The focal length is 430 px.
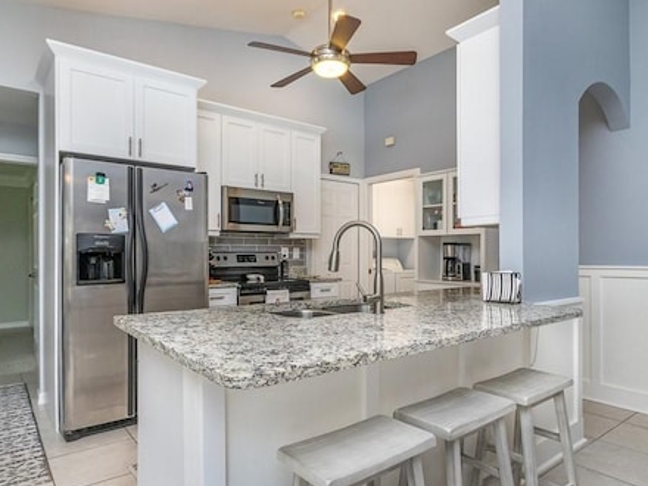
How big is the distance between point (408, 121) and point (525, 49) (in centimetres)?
278

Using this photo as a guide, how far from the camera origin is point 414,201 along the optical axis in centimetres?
518

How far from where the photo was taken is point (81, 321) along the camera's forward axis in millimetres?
2654

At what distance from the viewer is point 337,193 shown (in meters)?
5.10

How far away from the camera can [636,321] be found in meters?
3.04

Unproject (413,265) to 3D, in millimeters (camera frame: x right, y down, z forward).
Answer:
(1018, 271, 4883)

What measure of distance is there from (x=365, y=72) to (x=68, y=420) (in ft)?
15.2

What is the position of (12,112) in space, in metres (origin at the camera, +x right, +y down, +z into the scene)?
(-2.57, -1.06, 3.60)

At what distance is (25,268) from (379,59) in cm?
661

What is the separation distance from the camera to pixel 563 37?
2495mm

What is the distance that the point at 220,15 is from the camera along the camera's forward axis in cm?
396

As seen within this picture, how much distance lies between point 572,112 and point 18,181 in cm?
730

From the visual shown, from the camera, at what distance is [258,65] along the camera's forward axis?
15.0 feet

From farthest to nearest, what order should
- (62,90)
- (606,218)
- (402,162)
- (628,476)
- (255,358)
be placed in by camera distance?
(402,162)
(606,218)
(62,90)
(628,476)
(255,358)

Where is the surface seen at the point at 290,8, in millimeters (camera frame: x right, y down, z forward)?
(-300, -2118, 4009)

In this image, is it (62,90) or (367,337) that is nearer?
(367,337)

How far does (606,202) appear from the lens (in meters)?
3.30

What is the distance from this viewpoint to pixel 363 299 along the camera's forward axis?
82.2 inches

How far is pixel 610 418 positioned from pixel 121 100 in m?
3.99

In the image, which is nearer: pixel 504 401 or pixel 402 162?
pixel 504 401

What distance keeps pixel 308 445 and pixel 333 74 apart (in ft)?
8.08

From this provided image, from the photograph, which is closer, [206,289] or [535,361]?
[535,361]

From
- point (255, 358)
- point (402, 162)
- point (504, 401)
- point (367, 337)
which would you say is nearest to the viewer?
point (255, 358)
